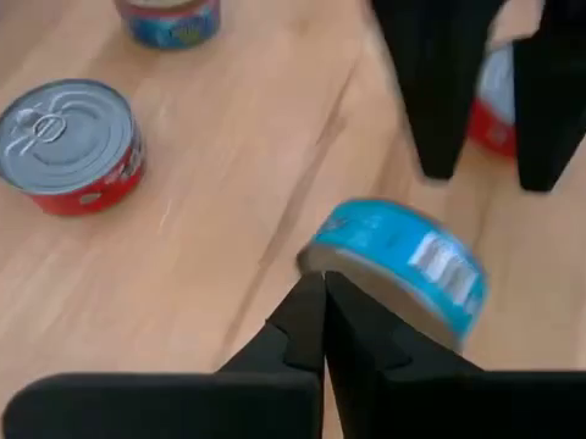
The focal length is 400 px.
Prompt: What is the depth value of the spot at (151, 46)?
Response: Around 306 millimetres

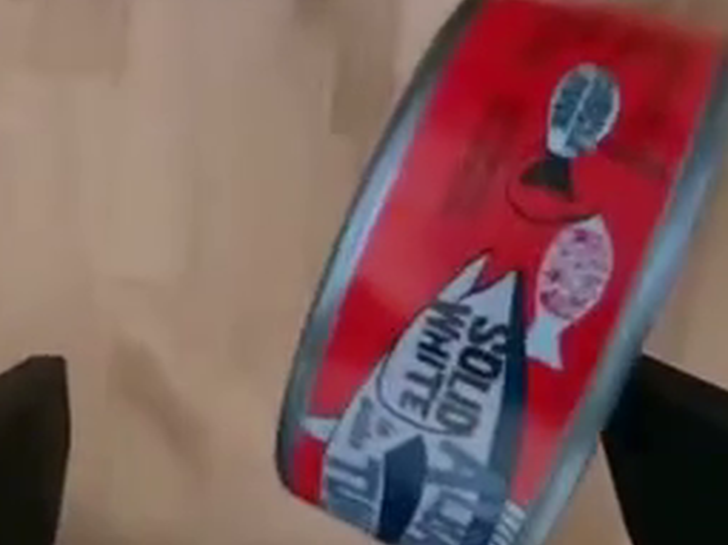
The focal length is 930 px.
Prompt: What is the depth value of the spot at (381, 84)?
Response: Around 182 millimetres

